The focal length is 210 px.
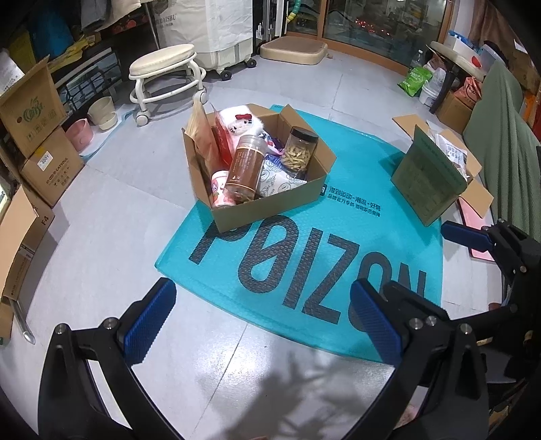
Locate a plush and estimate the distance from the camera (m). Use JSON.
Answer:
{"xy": [242, 122], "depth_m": 0.429}

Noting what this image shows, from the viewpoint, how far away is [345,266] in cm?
39.0

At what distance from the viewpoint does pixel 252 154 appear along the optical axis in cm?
36.3

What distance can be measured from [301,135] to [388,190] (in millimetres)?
297

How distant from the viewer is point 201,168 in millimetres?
426

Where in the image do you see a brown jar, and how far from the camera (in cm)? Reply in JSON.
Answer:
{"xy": [245, 168], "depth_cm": 35.9}

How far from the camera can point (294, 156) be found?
0.40m

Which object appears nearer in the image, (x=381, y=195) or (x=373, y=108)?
(x=381, y=195)

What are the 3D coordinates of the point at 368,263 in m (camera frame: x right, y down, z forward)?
(0.220, 0.091, 0.392)

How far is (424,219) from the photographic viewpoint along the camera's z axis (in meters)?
0.43

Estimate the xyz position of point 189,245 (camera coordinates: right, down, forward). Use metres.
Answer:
(-0.149, 0.054, 0.411)

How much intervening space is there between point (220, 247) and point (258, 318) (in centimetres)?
15.5

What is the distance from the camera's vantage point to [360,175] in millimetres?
504

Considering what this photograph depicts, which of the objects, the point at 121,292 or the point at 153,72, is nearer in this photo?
the point at 121,292

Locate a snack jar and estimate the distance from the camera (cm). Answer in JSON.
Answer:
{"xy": [301, 152], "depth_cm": 39.5}

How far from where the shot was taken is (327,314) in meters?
0.35

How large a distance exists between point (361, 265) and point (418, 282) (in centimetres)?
15.8

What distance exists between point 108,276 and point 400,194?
0.76 m

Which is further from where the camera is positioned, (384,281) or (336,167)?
(336,167)

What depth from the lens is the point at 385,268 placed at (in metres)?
0.39
